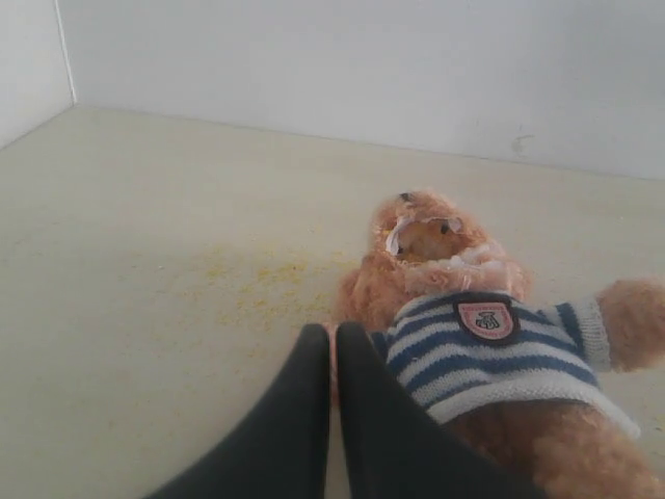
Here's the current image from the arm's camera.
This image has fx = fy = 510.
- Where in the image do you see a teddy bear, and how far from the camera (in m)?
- x=488, y=344, 0.244 m
